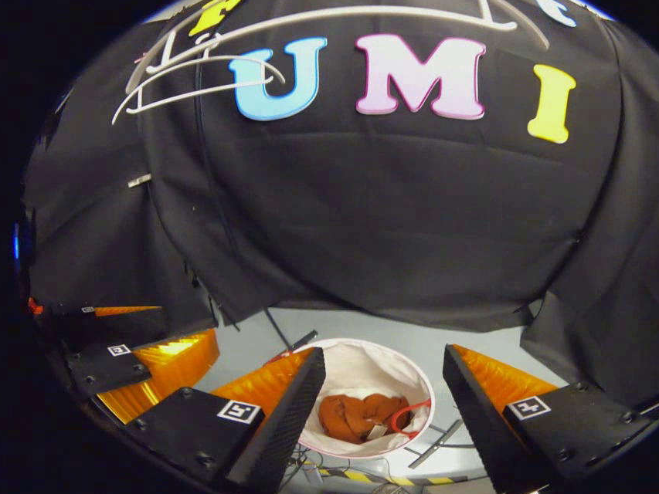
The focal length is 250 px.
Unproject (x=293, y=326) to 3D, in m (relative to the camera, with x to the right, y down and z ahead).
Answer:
(-0.197, 0.458, 1.207)

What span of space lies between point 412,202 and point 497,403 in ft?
2.38

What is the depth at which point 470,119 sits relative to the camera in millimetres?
509

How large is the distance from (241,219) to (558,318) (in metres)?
1.48

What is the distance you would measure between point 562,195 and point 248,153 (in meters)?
1.07

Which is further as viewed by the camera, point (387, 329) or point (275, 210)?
point (387, 329)

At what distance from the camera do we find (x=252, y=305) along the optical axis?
1121mm

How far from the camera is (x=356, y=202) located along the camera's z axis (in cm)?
77.7

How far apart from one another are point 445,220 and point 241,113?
77.9 centimetres

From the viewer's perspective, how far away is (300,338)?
45.97 inches

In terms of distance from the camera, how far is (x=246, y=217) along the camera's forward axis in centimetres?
85.7

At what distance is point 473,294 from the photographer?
92.4 cm

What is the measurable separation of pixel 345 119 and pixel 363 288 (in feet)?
2.45

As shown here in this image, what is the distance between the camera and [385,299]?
1047mm

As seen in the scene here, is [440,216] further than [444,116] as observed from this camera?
Yes

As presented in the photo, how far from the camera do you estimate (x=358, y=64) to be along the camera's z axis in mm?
501

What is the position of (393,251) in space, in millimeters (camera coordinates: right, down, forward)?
(230, 18, 865)

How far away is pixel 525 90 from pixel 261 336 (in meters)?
1.60

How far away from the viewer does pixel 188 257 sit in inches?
37.37

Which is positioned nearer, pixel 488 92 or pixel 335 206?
pixel 488 92

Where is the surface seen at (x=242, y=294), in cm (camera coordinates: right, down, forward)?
(-41.2, 24.4, 107.5)
